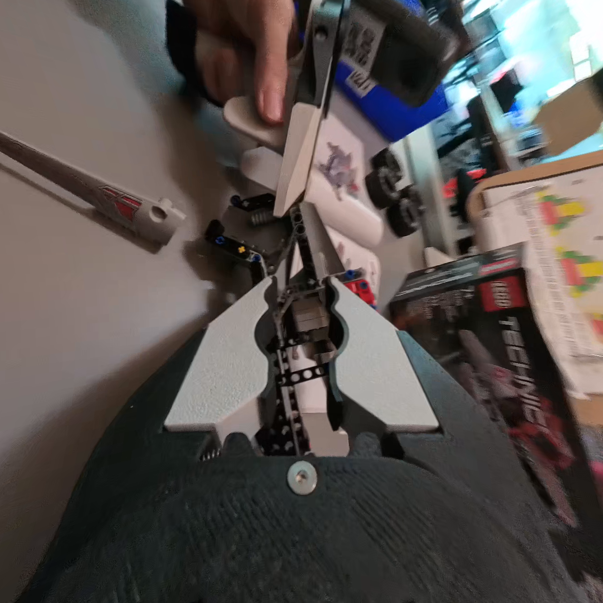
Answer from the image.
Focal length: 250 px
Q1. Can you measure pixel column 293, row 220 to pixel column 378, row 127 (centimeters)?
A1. 42.4 centimeters

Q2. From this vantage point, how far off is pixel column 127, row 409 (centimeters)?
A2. 6.7 centimeters

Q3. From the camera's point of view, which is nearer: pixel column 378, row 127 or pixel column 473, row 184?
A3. pixel column 378, row 127

